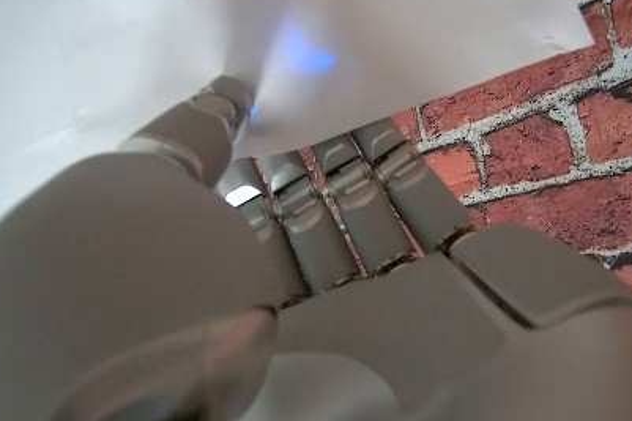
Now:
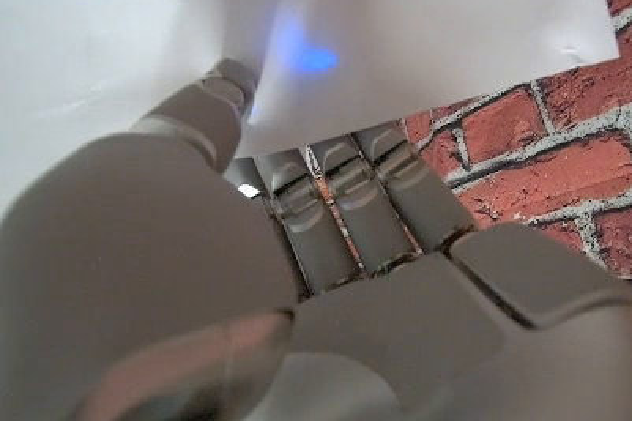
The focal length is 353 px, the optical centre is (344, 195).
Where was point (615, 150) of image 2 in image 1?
[465, 159]
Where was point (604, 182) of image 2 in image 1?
[457, 184]
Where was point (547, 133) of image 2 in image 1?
[422, 139]
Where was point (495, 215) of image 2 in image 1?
hidden
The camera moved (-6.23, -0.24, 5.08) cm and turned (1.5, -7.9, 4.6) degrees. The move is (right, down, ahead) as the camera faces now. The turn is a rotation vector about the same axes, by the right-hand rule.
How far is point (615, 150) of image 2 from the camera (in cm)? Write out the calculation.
In image 1: (465, 159)
Lens distortion: small
Without the rotation = (465, 159) rotated by (-1.5, 7.9, -4.6) degrees = (519, 154)
Shift in x = 519 - 615 = -96 px
Pixels from centre = 519 - 344 = 175 px
Depth = (focal length * move right - pixels from centre * move ahead) / shift = (353 * (-6.23) - 175 * 5.08) / (-96) = (-2199.19 - 889) / (-96) = -3088.19 / (-96) = 32.2 cm
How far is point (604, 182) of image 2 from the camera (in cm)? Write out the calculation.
In image 1: (457, 184)
Lens distortion: small
Without the rotation = (457, 184) rotated by (-1.5, 7.9, -4.6) degrees = (512, 181)
Shift in x = 512 - 604 = -92 px
Pixels from centre = 512 - 344 = 168 px
Depth = (focal length * move right - pixels from centre * move ahead) / shift = (353 * (-6.23) - 168 * 5.08) / (-92) = (-2199.19 - 853.44) / (-92) = -3052.63 / (-92) = 33.2 cm
